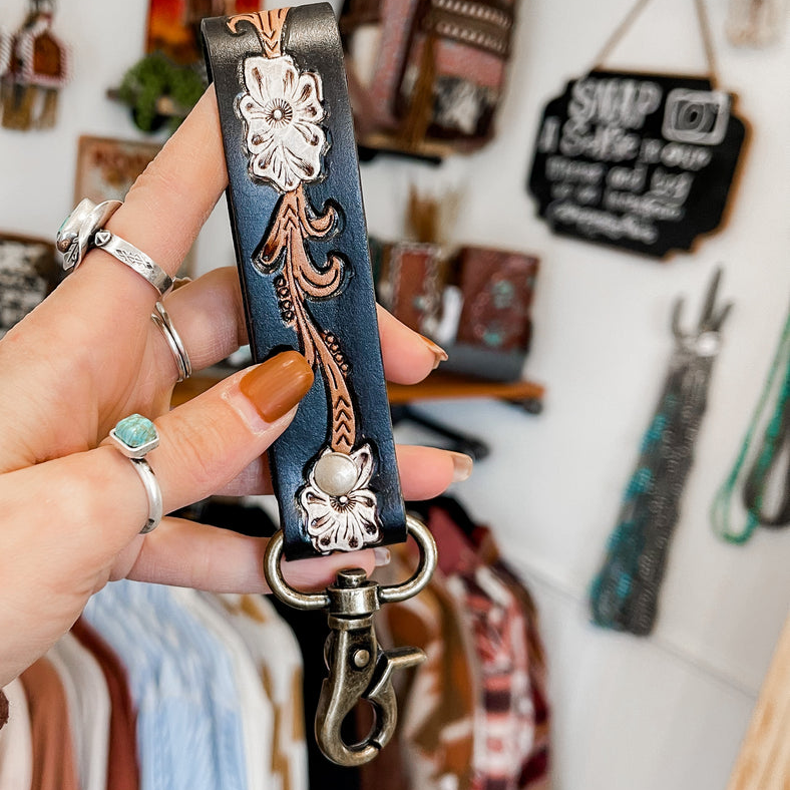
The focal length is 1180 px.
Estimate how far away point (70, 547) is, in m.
0.27
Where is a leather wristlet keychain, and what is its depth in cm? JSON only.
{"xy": [321, 327], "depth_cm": 30.8}
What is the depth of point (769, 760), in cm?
41.6
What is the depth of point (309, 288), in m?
0.30
